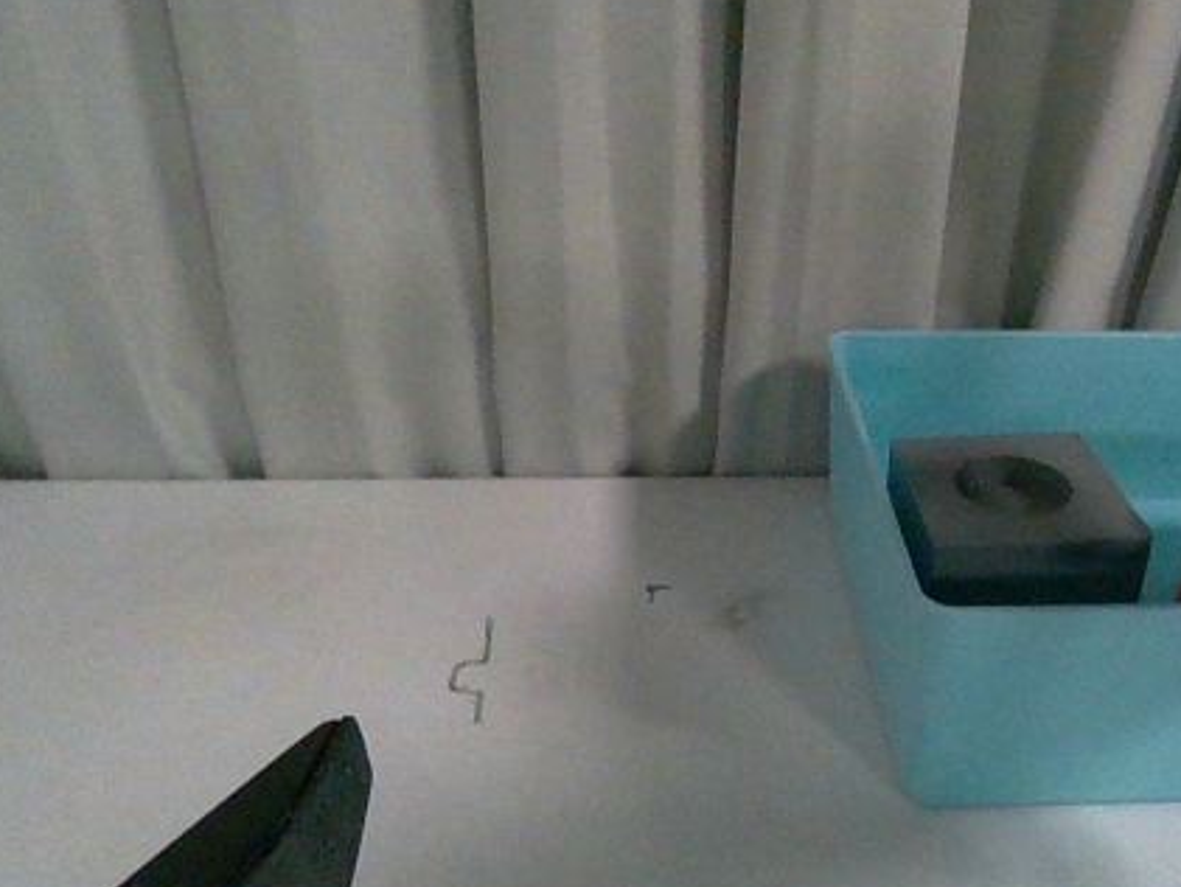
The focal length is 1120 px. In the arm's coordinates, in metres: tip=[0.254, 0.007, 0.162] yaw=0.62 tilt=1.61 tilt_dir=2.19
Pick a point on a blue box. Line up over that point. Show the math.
Blue box: pixel (1143, 703)
Spot straight below the gripper: below the picture
Error right in the picture ≈ 0.160 m
Error up in the picture ≈ 0.243 m
Picture right, in the arm's axes = (cos(yaw), sin(yaw)) = (cos(0.62), sin(0.62)) = (0.814, 0.581)
Picture up, in the arm's axes = (-sin(yaw), cos(yaw)) = (-0.581, 0.814)
Move = error right · picture right + error up · picture up = 0.160 · (0.814, 0.581) + 0.243 · (-0.581, 0.814) = (-0.011, 0.291) m
Target = tip + move = (0.254, 0.007) + (-0.011, 0.291) = (0.243, 0.298) m
Length of the move = √((-0.011)² + 0.291²) = 0.291 m
Lined up to begin with (within 0.02 m)? 0.291 ≥ 0.02, so no
